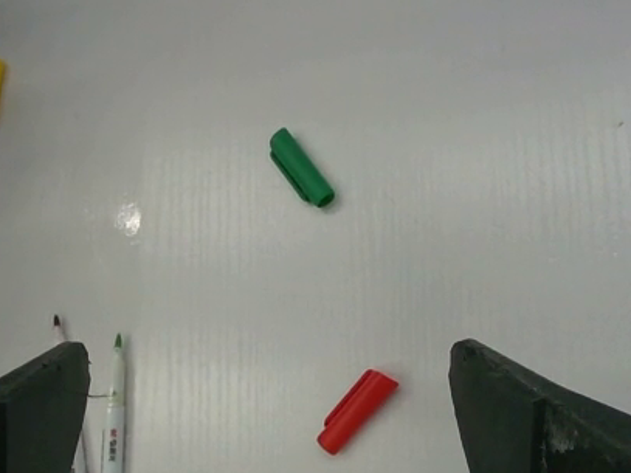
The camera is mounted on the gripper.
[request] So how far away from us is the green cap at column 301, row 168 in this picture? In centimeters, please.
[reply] 28.5
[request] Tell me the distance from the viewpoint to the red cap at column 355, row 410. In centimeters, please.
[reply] 25.1
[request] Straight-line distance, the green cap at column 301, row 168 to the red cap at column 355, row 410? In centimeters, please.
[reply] 11.2
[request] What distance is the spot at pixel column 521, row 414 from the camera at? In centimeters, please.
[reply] 10.8
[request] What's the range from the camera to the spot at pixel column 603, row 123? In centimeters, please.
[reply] 26.1
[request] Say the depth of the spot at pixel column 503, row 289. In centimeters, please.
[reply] 25.5
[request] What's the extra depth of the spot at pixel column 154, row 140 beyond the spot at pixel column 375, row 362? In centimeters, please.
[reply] 6.2
